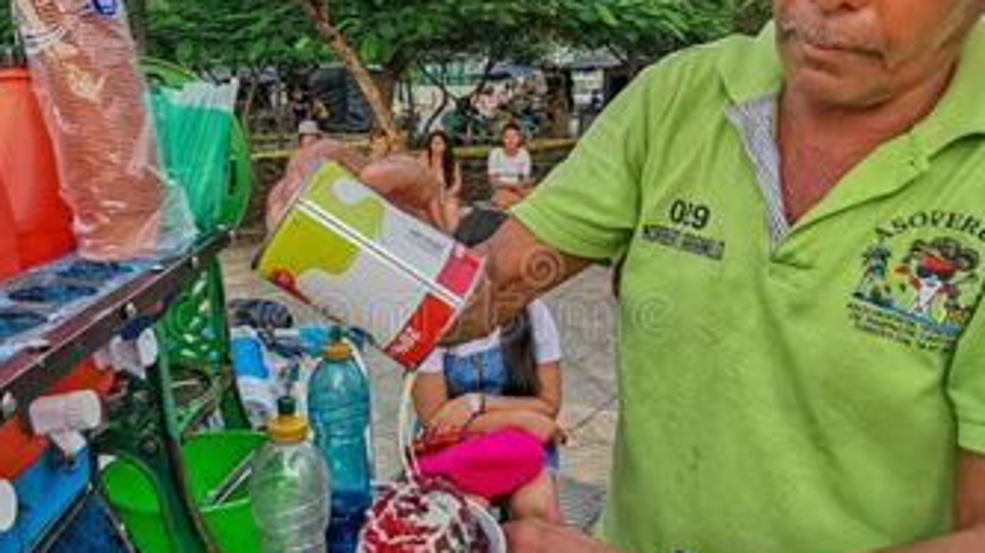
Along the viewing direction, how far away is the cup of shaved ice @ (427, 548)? approx. 58.3 cm
